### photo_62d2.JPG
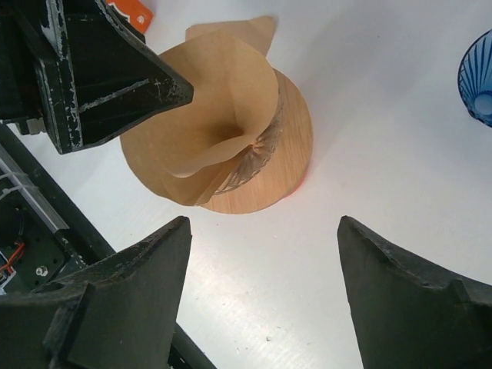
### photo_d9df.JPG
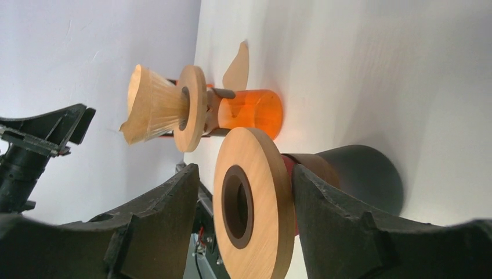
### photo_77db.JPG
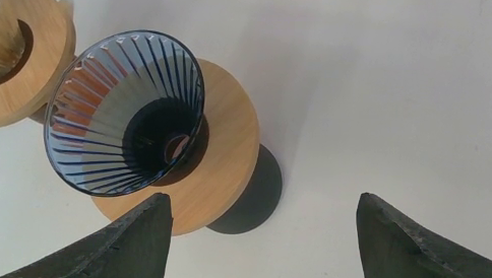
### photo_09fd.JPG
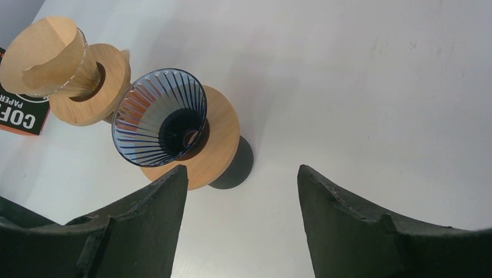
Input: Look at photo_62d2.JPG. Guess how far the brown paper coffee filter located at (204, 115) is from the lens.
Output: 23.5 cm
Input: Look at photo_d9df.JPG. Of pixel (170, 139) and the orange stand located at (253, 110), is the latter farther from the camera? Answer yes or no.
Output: No
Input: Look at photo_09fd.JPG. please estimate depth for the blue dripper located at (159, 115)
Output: 28.5 cm
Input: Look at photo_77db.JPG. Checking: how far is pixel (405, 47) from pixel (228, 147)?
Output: 23.3 cm
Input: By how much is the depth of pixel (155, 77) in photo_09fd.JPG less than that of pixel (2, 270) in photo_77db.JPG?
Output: 20.6 cm
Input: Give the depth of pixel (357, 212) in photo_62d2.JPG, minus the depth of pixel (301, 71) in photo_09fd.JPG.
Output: -7.2 cm
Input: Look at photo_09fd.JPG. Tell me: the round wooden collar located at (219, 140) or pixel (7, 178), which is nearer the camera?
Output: The round wooden collar located at (219, 140)
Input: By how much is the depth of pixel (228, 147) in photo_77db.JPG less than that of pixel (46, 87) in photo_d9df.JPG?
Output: 41.6 cm
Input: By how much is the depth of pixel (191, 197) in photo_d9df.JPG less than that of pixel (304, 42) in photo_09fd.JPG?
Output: 31.7 cm
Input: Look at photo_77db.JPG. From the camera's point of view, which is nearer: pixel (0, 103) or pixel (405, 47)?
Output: Pixel (0, 103)
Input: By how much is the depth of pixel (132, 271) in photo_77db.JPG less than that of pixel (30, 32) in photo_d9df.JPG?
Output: 53.7 cm
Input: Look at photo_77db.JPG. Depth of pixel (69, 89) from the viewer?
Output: 26.0 cm
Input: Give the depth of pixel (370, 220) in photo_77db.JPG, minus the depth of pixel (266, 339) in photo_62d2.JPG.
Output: -24.6 cm
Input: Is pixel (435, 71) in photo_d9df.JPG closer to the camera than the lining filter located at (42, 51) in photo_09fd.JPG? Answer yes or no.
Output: Yes
